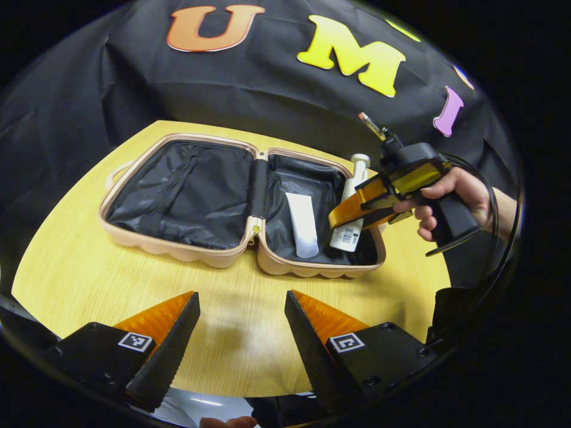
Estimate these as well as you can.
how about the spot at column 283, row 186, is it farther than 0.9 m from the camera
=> no
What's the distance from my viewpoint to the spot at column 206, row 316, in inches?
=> Roughly 7.8 in from the viewpoint.
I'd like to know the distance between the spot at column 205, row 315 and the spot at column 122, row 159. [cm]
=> Approximately 44.3 cm.
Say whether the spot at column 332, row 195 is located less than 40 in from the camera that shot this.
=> yes
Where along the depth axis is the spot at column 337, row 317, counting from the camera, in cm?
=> It's 9.9 cm away.
